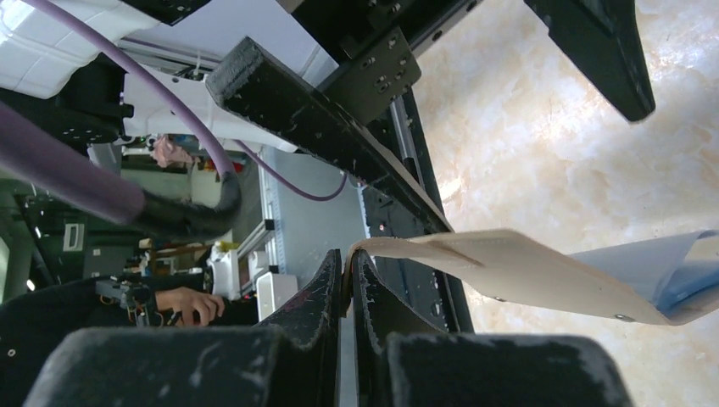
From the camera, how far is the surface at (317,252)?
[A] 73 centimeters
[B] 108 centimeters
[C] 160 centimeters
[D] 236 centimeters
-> [A]
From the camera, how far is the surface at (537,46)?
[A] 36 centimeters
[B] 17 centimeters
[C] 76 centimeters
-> [A]
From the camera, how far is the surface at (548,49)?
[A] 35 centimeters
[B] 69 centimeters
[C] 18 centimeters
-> [A]
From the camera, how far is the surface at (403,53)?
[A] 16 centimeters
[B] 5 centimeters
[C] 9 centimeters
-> [A]
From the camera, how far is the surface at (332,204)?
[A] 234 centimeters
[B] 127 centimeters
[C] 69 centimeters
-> [C]
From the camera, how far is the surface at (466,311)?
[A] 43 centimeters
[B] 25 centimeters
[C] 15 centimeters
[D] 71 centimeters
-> [A]
